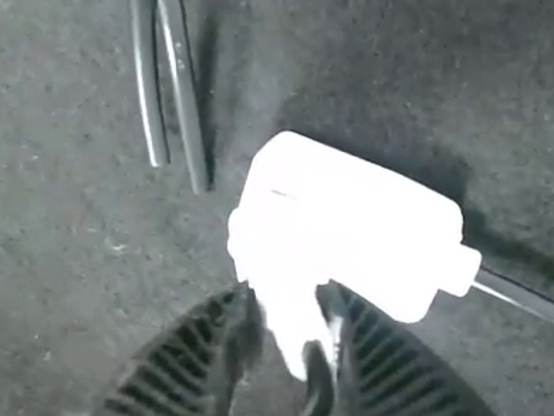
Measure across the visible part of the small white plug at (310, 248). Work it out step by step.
Actual size ~ 4.5 cm
Endpoints: (249, 283), (422, 185)
Size in pixels = sqrt((422 - 249)**2 + (283 - 185)**2) = 199 px
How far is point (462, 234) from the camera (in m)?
0.157
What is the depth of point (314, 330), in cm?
13.0
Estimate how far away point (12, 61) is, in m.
0.156
